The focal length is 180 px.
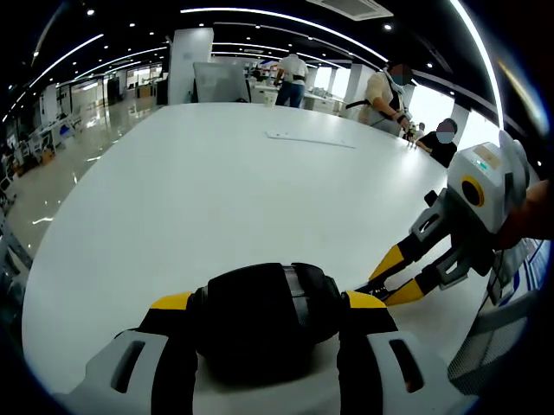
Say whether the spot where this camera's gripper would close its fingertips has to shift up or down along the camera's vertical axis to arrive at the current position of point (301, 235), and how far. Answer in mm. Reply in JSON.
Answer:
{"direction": "up", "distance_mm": 29}

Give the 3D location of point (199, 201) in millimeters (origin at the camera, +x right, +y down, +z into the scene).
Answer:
(-101, -14, 237)

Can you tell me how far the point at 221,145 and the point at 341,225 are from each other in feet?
1.016

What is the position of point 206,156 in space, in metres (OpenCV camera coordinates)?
(-0.134, -0.110, 0.340)

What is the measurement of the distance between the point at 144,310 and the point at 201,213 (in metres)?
0.137

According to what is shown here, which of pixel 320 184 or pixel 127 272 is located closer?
pixel 127 272

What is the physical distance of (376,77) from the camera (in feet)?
3.344

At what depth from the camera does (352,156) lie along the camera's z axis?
482mm

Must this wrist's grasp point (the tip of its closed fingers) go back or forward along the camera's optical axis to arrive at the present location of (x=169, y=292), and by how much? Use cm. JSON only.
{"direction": "forward", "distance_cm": 2.2}

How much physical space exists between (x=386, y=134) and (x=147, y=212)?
59.13 inches

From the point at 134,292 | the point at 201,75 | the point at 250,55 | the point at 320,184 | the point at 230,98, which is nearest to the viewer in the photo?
the point at 134,292

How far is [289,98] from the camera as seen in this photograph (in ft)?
7.701

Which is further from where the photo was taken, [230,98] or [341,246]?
[230,98]

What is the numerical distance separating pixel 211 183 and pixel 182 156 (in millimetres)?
124

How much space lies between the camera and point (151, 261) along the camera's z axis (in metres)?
0.156

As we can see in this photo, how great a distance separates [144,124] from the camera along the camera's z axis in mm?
498

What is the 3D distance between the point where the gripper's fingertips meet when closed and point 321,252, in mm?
107

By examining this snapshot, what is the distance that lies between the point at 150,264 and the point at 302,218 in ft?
0.644

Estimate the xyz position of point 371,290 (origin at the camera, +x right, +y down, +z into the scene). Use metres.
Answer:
(0.102, 0.081, 0.159)

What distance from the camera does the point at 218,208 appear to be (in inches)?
9.21

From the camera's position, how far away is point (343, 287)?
0.574 ft

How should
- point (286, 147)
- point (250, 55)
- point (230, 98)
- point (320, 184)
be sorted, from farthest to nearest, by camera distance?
point (250, 55)
point (230, 98)
point (286, 147)
point (320, 184)

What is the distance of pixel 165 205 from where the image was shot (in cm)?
22.0

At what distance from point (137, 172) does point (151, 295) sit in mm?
248

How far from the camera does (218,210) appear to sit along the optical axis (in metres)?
0.231

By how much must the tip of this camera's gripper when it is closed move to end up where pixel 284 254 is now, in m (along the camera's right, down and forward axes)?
(0.008, -0.012, 0.082)

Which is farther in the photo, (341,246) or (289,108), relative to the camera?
(289,108)
